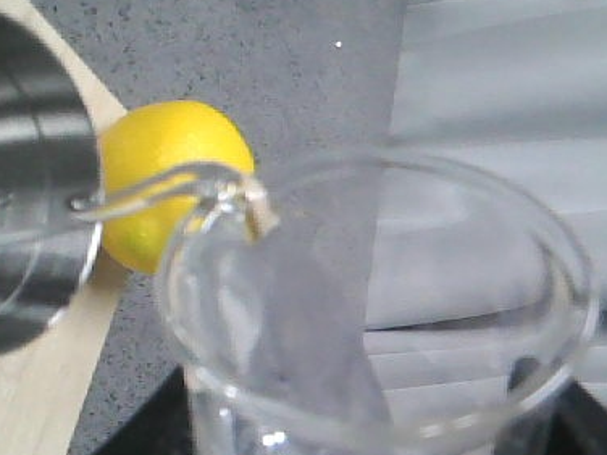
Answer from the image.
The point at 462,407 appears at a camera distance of 14.2 cm.
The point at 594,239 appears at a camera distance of 62.1 cm.
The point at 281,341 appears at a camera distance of 12.5 cm.
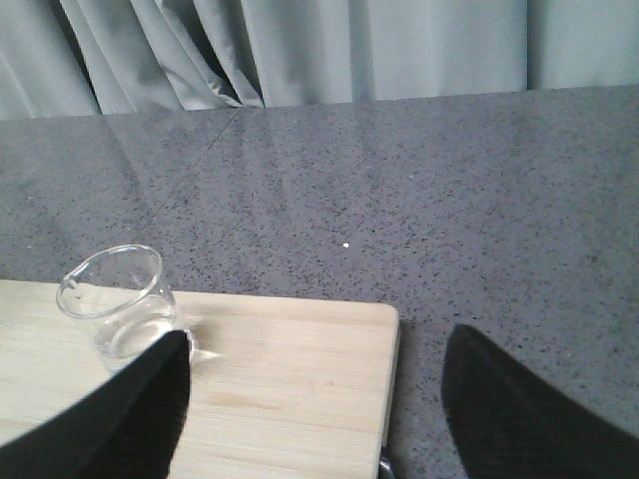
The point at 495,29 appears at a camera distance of 48.5 cm.
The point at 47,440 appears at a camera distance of 7.0 cm.
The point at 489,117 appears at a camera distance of 47.7 cm.
